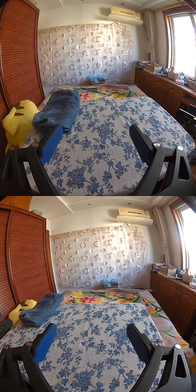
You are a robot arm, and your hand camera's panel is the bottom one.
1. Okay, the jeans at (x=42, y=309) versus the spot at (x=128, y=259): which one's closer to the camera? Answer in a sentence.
The jeans at (x=42, y=309) is in front.
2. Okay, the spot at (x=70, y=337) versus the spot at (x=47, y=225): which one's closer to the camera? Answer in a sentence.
The spot at (x=70, y=337) is in front.
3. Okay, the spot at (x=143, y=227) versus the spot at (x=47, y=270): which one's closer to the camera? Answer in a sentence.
The spot at (x=47, y=270) is in front.
